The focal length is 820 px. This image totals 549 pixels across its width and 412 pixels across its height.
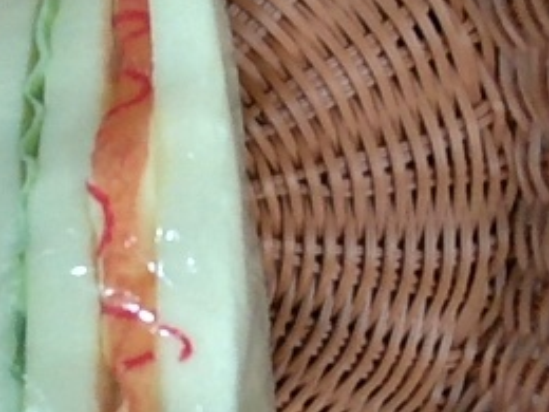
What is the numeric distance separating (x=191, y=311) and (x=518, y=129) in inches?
4.17

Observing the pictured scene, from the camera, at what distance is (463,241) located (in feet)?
0.67

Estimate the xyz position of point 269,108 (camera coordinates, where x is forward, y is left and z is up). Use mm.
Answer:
(193, 2, 23)

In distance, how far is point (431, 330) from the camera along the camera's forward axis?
210 mm

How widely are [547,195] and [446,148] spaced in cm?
2.5

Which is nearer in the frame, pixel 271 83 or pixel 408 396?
pixel 271 83

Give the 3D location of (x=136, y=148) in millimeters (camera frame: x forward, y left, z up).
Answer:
(133, 23, 9)

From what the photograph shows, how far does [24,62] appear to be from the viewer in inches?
5.77

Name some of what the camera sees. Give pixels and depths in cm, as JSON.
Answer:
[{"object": "sandwich", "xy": [110, 341], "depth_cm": 12.2}]

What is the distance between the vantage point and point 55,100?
0.459 feet

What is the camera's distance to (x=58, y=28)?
149 millimetres

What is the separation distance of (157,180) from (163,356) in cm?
2.8

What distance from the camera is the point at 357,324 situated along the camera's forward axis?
210 mm

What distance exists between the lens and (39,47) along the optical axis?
14.7cm

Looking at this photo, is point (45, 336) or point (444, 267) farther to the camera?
point (444, 267)

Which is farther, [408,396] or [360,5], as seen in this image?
[408,396]

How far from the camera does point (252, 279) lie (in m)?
0.14
